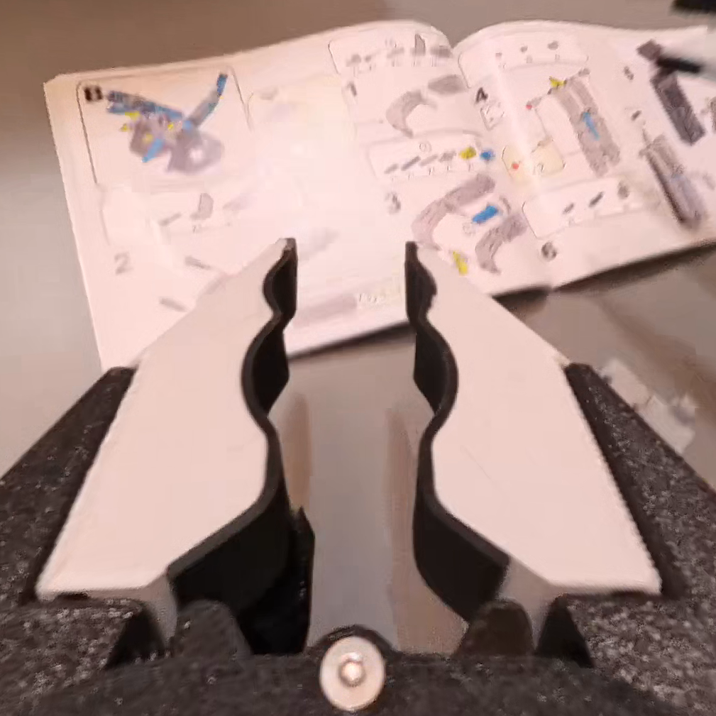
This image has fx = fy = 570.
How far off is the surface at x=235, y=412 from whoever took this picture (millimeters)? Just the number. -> 86
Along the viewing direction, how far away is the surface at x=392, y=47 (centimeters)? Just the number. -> 23.0
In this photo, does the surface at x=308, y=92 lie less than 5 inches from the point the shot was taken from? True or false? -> false
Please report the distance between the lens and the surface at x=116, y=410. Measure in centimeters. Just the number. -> 8.6
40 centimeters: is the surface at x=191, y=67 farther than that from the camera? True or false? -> false
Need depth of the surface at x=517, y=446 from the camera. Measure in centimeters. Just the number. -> 8.1
